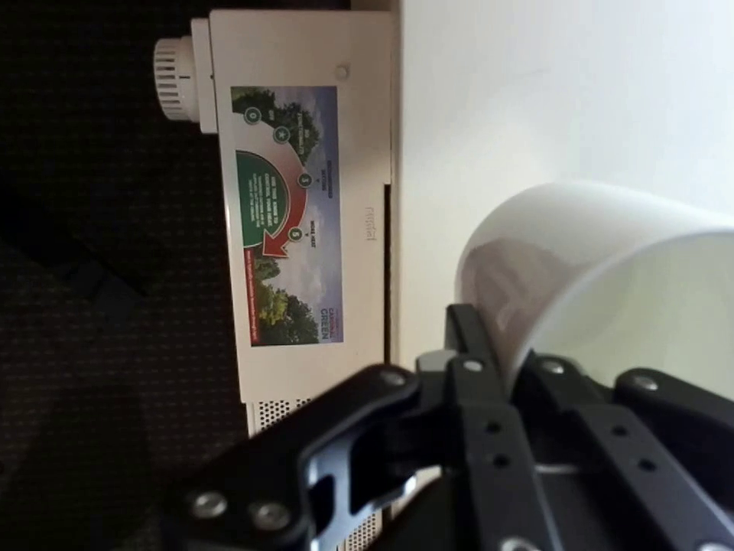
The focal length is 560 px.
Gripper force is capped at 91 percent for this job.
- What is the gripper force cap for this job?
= The gripper force is capped at 91 percent.
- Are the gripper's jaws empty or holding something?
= Holding something
- Could you estimate how far point column 471, row 150 is from the camera, in m? Roughly is fine. Digits only.
= 0.25
- Would the white cup at pixel column 582, row 220 be farther from the viewpoint than the white radiator at pixel column 363, row 153? Yes or no?
= no
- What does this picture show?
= A black robotic gripper is at a white cup over a white surface, beside a white heater-like unit with a dial and a printed label, above a dark floor.
- Which is the far one, point column 264, row 481 or the red arrow at pixel column 298, row 207?
= red arrow at pixel column 298, row 207
